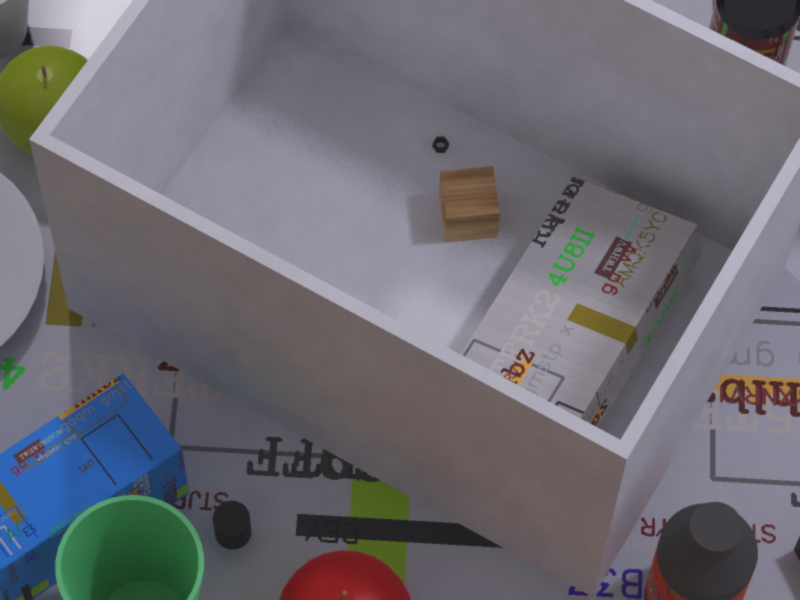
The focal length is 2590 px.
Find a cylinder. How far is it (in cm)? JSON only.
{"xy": [232, 525], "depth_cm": 156.4}
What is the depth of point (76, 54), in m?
1.671
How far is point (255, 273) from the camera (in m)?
1.439
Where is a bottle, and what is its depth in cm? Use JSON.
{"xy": [703, 555], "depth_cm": 146.8}
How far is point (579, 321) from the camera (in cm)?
159.9
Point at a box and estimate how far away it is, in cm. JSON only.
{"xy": [586, 299], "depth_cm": 160.6}
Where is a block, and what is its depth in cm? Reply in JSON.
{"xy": [469, 204], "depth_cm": 164.7}
